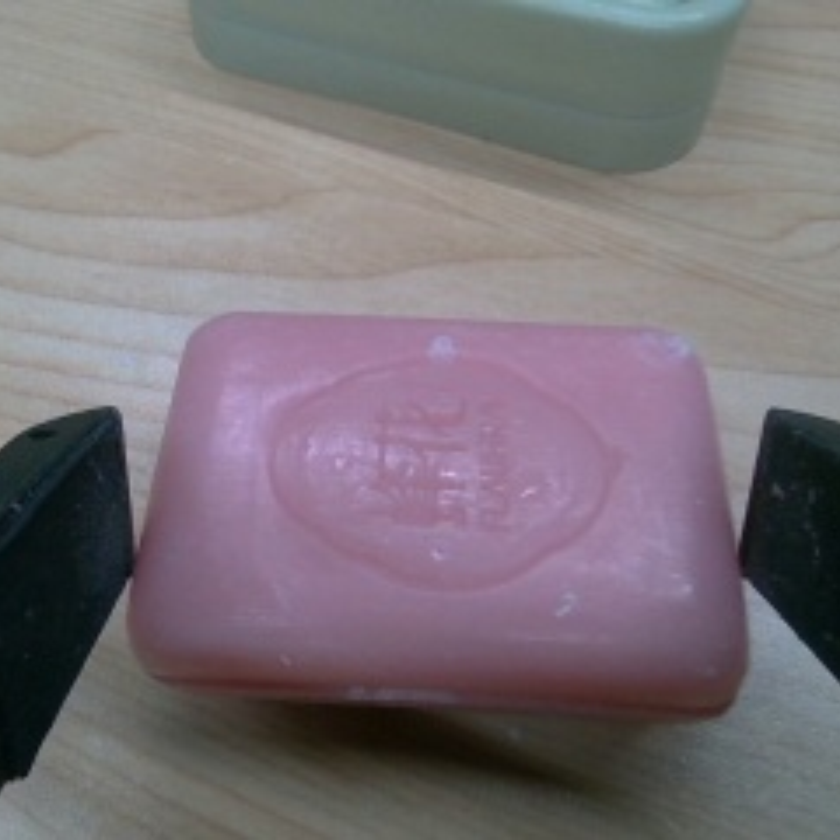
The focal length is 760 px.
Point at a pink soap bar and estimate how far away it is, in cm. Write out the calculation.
Location: (439, 537)
Endpoints: (152, 499), (729, 527)
Size in pixels = √((729 − 152)² + (527 − 499)²) = 578 px
Physical size ≈ 6.5 cm
Distance = focal length × physical size ÷ size in pixels = 760 × 6.5 ÷ 578 = 8.5 cm
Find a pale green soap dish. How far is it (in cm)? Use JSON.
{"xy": [579, 78], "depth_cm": 14.8}
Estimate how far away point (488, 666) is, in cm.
9.1
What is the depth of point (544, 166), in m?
0.163
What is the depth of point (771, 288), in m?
0.147
